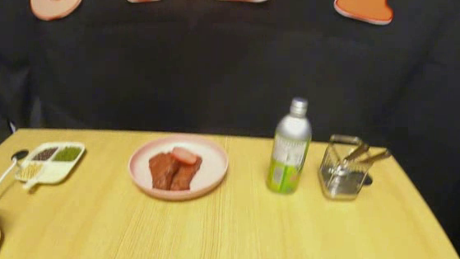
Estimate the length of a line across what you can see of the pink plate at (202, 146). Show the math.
Real span ≈ 21.1 cm
Edge pixels: (128, 167), (227, 167)
Span in pixels = 227 - 128 = 99 px
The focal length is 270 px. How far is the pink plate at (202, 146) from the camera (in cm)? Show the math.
Distance from the camera = focal length × real span / span in pixels = 270 × 21.1 / 99 = 57.5 cm
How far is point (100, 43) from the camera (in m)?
0.597
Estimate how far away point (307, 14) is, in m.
0.523
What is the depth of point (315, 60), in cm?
59.9
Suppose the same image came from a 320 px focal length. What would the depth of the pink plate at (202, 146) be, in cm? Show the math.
Distance from the camera = focal length × real span / span in pixels = 320 × 21.1 / 99 = 68.2 cm
